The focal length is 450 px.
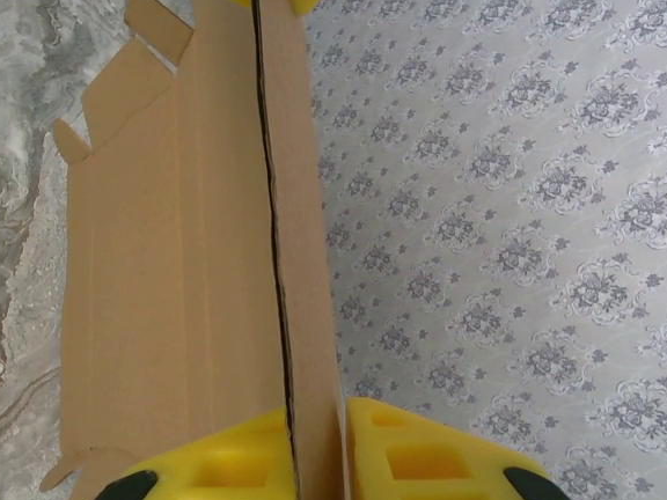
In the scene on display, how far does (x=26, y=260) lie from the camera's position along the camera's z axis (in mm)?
427

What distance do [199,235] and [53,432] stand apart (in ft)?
0.87

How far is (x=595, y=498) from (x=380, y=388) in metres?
0.27

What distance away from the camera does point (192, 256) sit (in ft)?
0.96

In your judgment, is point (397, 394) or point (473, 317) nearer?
point (473, 317)

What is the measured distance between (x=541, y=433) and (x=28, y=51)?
2.286 ft

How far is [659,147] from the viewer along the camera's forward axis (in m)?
0.42

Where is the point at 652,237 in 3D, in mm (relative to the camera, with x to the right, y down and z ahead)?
(295, -11, 420)

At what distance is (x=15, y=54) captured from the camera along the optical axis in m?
0.48

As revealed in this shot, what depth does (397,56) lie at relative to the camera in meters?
0.64

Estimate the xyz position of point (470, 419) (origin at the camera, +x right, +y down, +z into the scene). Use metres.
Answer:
(0.161, 0.200, 0.534)

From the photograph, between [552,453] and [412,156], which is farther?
[412,156]

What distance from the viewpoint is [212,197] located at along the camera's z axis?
28.1 centimetres

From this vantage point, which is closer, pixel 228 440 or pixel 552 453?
pixel 228 440

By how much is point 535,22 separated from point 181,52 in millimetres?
406

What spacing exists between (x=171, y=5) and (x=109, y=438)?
605 millimetres

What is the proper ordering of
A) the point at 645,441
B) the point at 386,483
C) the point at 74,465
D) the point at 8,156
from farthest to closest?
the point at 8,156 → the point at 645,441 → the point at 74,465 → the point at 386,483

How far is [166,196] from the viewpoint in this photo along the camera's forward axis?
1.067 feet

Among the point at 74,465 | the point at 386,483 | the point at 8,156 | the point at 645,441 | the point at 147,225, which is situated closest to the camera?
the point at 386,483

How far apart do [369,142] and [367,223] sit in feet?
0.39

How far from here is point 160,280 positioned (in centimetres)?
32.3

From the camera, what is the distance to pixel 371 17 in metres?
0.68

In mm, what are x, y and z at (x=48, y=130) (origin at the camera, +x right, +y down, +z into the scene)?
(-310, -130, 479)
